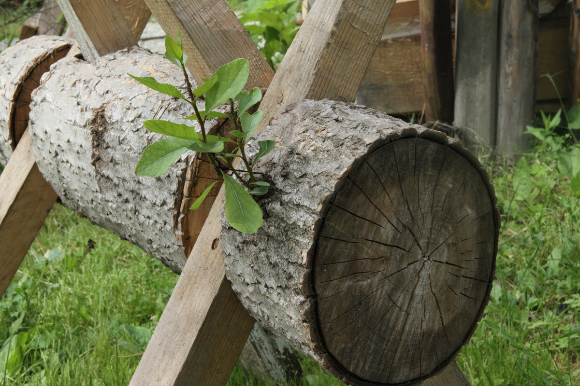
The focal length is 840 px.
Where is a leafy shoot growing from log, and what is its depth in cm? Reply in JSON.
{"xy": [209, 143], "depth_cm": 90.7}
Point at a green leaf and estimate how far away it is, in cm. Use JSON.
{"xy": [241, 207], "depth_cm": 91.8}
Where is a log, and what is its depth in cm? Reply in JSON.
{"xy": [113, 148], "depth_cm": 113.1}
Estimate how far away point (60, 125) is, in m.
1.235
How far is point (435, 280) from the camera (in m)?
0.992
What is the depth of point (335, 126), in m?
0.947
